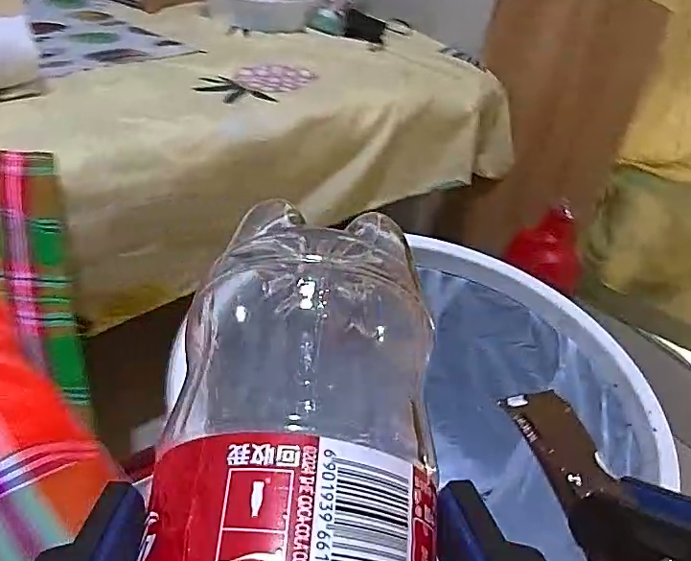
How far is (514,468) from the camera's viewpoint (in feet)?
1.15

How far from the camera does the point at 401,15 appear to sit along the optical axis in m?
1.10

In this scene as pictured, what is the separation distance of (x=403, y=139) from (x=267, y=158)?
246 millimetres

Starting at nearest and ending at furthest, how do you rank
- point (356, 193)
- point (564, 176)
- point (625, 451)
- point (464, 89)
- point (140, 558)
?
point (140, 558), point (625, 451), point (356, 193), point (464, 89), point (564, 176)

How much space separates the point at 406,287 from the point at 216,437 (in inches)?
2.19

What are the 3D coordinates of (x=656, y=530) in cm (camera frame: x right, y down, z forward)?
(8.9, 6.7, 13.9)

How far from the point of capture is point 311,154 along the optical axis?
0.72 metres

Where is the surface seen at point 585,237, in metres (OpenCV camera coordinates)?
(0.442, -0.086, 1.029)

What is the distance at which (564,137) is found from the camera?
0.98 meters

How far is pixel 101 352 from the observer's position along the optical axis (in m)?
0.63

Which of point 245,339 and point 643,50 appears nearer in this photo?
point 245,339

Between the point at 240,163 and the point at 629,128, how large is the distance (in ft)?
2.19

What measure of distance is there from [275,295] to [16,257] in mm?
364

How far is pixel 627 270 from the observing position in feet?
3.29

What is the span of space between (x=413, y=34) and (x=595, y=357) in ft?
3.02

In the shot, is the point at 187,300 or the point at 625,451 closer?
the point at 625,451

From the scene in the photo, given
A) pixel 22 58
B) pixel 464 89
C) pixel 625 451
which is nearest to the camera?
pixel 625 451

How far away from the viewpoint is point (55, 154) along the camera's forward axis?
509 millimetres

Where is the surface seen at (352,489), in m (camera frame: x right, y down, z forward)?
(0.001, 0.034, 0.092)

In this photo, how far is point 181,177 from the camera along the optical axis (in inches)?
23.01

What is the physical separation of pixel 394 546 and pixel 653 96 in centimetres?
102.4

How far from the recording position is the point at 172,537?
0.09 m

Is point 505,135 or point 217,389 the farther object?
point 505,135
